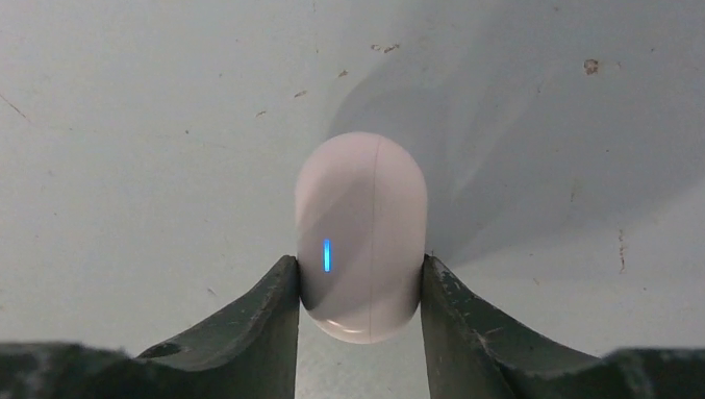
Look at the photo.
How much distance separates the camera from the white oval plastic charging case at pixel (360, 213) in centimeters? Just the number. 12.4
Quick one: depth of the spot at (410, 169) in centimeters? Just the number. 12.7
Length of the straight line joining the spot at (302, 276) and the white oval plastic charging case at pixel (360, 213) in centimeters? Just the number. 2.8
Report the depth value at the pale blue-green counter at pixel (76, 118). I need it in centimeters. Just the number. 16.2
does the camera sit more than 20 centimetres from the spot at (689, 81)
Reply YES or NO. NO
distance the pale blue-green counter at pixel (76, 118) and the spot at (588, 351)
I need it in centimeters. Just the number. 19.6
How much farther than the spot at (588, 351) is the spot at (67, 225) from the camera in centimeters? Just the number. 2.9
